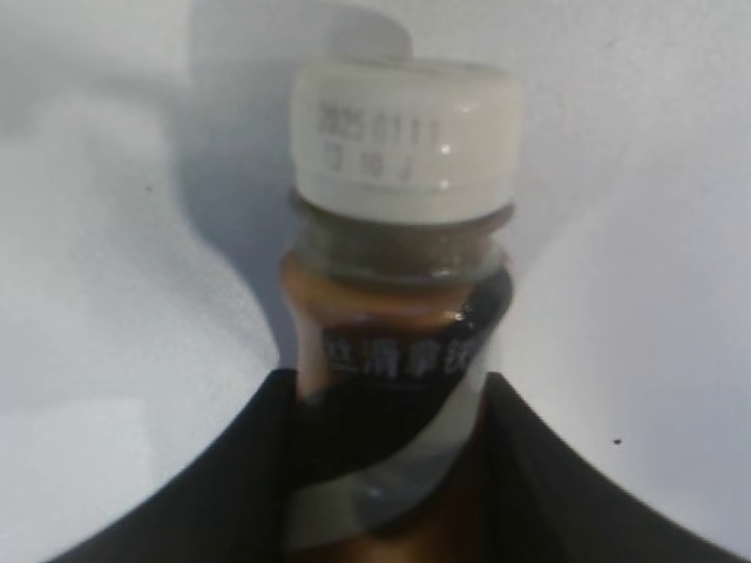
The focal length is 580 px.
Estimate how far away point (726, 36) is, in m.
0.105
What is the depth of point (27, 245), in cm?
11.0
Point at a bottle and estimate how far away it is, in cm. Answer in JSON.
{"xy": [397, 282], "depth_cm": 7.7}
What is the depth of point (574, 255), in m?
0.125
